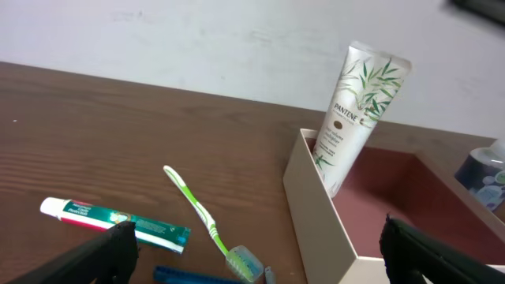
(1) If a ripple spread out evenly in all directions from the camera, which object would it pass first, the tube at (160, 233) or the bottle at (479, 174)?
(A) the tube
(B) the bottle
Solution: A
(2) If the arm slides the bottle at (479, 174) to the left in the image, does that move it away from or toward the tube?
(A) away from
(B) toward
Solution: B
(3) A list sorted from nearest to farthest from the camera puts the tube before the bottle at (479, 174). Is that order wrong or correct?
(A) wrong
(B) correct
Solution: B
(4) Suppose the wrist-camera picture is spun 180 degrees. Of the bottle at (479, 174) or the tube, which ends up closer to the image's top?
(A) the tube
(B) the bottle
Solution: A
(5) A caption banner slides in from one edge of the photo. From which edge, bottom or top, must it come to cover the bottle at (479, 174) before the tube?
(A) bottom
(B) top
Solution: B
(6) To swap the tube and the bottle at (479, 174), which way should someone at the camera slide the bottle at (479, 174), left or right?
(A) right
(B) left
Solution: B
